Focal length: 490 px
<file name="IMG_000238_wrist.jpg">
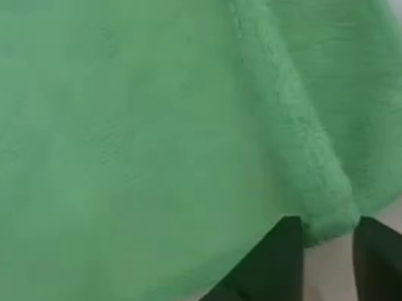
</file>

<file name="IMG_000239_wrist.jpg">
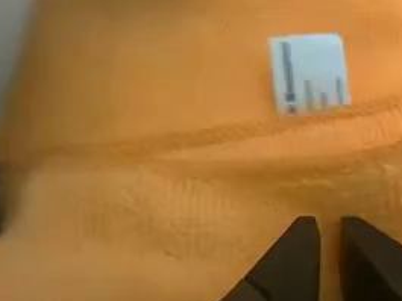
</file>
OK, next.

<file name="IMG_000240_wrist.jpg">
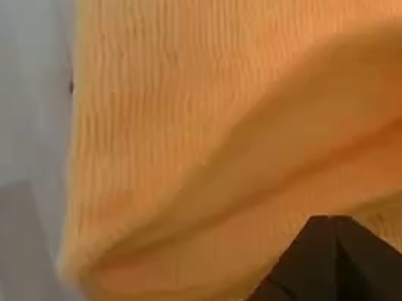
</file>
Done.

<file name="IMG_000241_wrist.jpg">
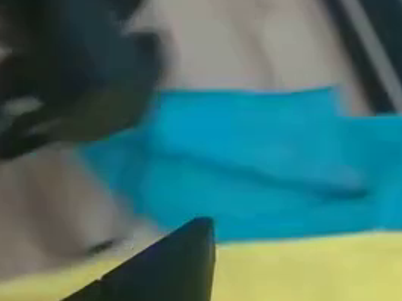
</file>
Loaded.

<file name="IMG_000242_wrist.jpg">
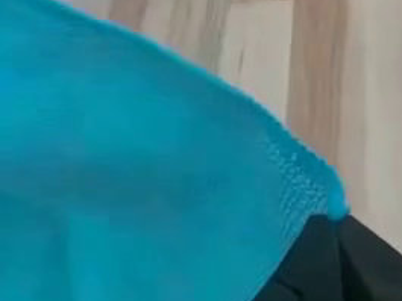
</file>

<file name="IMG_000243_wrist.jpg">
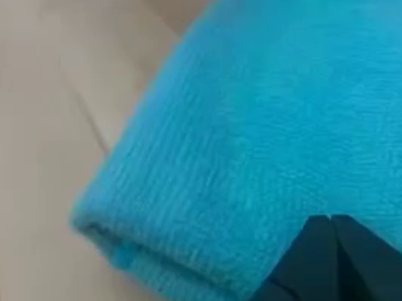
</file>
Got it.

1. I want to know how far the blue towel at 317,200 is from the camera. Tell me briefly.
About 0.116 m from the camera.
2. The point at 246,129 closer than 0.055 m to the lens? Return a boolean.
false
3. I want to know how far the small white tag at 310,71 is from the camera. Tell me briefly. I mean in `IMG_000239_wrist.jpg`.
Approximately 0.130 m.
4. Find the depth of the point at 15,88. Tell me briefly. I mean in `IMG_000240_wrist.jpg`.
Maybe 0.163 m.
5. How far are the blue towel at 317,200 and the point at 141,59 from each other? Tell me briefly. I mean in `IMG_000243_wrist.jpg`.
About 0.093 m, straight-line.
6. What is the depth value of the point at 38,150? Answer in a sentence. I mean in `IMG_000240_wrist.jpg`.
I'd estimate 0.154 m.
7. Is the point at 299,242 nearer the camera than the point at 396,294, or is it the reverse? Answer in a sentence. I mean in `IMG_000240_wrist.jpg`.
The point at 396,294 is nearer.
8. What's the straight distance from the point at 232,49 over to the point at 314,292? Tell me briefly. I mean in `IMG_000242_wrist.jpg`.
0.252 m or so.
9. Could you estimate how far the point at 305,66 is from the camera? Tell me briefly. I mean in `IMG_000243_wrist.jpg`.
0.141 m, roughly.
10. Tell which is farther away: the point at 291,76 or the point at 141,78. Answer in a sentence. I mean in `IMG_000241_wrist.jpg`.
It's the point at 291,76.
